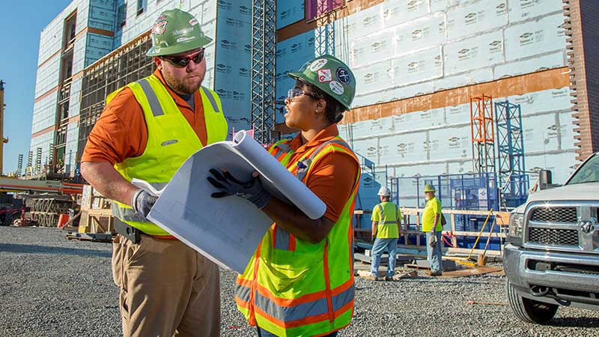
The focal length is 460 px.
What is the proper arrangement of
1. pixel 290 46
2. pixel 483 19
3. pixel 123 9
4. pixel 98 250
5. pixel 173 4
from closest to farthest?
pixel 98 250 < pixel 483 19 < pixel 290 46 < pixel 173 4 < pixel 123 9

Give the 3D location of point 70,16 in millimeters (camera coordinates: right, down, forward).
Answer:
(-24142, -16029, 48344)

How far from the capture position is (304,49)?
26.8m

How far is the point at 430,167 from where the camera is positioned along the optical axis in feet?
65.7

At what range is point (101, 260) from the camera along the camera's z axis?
10805 mm

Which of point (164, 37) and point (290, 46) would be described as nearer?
point (164, 37)

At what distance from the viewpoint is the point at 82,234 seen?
1681 cm

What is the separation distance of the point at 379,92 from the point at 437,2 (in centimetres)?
478

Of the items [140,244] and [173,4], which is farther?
[173,4]

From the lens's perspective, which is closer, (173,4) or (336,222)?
(336,222)

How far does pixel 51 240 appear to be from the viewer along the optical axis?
17297 millimetres

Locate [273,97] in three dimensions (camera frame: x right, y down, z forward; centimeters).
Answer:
(-155, -425, 2762)

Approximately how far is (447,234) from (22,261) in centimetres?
1254

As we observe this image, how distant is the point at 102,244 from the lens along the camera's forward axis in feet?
52.7

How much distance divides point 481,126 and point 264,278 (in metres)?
18.0

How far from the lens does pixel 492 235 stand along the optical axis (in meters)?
14.6

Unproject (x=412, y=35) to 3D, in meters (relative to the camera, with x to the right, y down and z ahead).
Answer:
(5.26, -6.16, 21.31)

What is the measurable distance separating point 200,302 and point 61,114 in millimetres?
53031

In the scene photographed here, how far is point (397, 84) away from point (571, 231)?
18402 mm

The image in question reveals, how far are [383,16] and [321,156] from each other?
22424mm

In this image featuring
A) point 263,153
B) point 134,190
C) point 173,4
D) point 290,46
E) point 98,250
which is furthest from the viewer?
point 173,4

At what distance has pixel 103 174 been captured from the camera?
1.85 m

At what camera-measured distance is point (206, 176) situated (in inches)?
62.2
